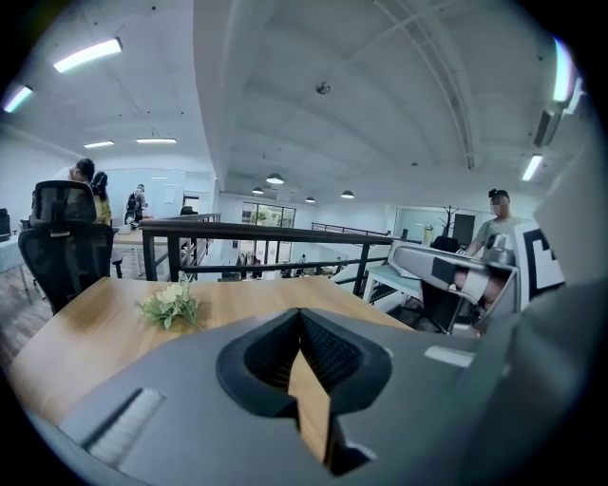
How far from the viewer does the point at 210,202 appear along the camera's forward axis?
415.7 centimetres

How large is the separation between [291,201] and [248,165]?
251.6 centimetres

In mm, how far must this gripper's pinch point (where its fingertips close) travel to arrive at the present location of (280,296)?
516

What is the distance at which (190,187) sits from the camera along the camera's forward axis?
3.93 metres

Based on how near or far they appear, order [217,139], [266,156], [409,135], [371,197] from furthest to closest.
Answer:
[371,197], [266,156], [409,135], [217,139]

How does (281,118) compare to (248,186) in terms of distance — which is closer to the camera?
(281,118)

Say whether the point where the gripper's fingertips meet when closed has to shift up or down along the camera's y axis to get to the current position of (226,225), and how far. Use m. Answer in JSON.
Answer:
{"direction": "up", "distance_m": 0.139}

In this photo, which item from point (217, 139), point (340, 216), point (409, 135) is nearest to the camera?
point (217, 139)

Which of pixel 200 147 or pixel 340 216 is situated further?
pixel 340 216

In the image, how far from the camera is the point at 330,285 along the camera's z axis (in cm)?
77.2

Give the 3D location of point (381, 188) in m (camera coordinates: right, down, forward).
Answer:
(3.104, -2.114, 5.036)

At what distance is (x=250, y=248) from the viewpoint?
784.9 centimetres

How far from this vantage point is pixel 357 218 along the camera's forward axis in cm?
605.5

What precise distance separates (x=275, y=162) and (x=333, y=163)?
7.399 ft

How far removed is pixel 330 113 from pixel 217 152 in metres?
2.60

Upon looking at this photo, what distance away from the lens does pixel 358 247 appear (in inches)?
215.94

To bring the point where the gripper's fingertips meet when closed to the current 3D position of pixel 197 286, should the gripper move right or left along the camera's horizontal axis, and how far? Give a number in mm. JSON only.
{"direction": "left", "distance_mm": 472}

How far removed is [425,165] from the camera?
366.7 centimetres

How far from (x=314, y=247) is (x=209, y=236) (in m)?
7.16

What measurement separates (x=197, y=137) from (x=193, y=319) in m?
5.08

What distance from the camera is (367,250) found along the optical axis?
125.3cm

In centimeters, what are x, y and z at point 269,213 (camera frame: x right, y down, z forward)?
(-153.5, -133.0, 642.1)

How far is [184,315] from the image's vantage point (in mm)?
333

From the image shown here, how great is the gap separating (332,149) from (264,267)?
4652 millimetres

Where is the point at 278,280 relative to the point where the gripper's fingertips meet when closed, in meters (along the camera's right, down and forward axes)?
(-0.135, 0.153, 0.630)

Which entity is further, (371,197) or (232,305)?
(371,197)

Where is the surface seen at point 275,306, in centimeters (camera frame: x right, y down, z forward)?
(-10.1, 24.4, 51.0)
